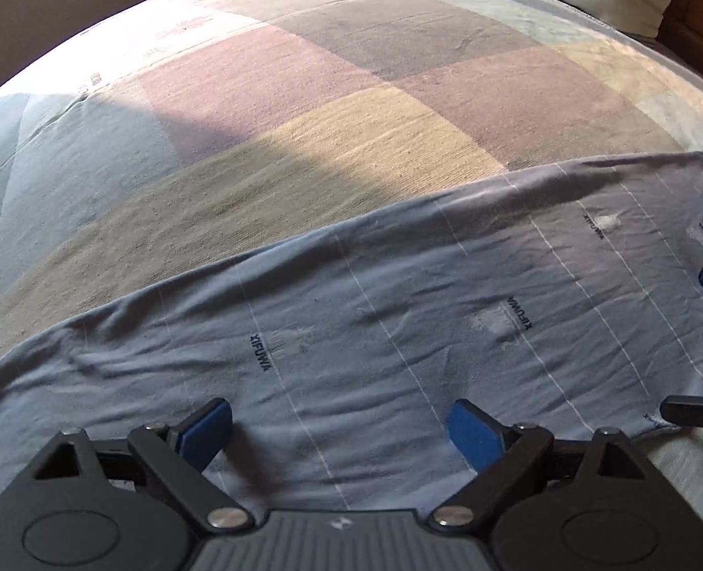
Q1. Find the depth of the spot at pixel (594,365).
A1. ~155 millimeters

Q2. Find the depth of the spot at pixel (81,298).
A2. ~184 millimeters

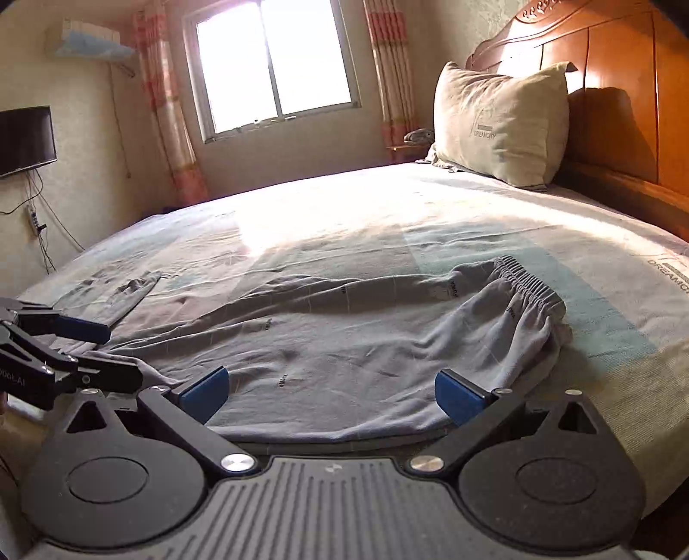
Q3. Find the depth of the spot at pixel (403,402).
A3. ~196 millimeters

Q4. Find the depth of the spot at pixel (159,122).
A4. ~2276 millimeters

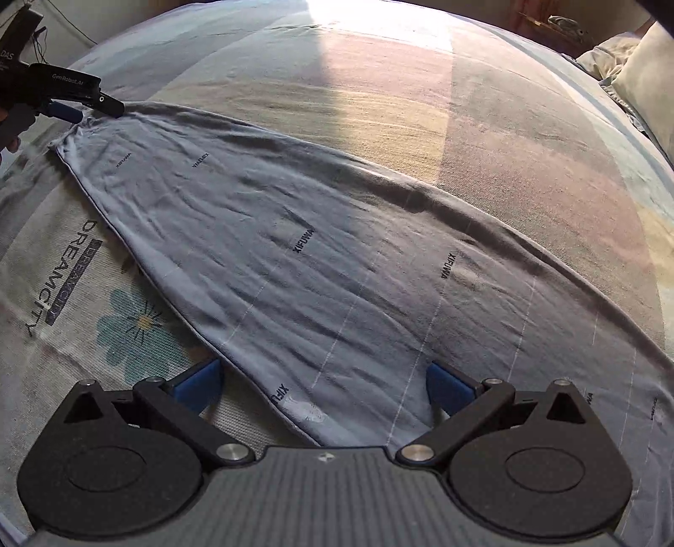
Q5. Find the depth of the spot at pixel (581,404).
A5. ~63 millimeters

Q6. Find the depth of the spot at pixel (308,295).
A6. ~164 millimeters

